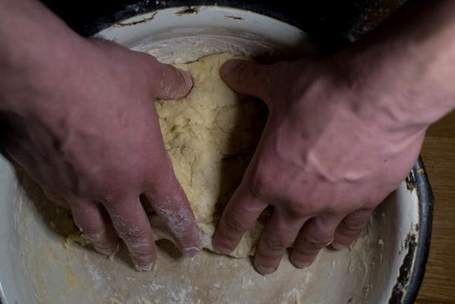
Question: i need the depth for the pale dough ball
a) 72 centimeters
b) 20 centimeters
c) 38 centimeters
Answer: a

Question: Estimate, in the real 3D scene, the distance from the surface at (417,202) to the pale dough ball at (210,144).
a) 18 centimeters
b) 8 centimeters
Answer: a

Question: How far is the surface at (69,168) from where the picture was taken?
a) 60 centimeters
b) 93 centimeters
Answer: a

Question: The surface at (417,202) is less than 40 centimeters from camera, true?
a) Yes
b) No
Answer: b

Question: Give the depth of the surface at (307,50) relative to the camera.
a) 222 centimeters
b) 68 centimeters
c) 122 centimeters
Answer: b

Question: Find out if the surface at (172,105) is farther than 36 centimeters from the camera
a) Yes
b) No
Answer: a

